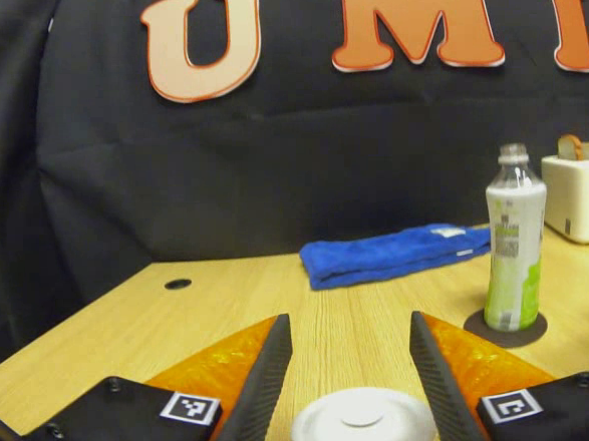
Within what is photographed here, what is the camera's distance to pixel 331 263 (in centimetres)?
55.0

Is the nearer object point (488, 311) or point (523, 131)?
point (488, 311)

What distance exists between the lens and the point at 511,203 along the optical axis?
246 millimetres

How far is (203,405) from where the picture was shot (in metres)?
0.074

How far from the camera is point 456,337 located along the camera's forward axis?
110 mm

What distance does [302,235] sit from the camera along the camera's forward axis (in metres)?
0.714

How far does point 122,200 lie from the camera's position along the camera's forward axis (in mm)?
733

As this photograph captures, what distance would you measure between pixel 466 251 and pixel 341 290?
0.800ft

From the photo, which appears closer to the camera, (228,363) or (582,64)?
(228,363)

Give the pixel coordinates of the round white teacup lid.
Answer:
(362,436)

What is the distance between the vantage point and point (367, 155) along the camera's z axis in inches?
24.88

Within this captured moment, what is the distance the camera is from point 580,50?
432 mm

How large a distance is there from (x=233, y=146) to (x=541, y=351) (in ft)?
2.200

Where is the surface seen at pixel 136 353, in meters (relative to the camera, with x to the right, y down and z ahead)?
(-0.222, 0.211, 0.371)

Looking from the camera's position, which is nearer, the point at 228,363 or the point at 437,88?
the point at 228,363

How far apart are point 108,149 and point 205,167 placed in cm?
27.4

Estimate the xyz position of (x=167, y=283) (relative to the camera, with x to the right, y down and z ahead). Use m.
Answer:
(-0.278, 0.158, 0.649)

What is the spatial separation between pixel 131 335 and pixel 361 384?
1.134 feet
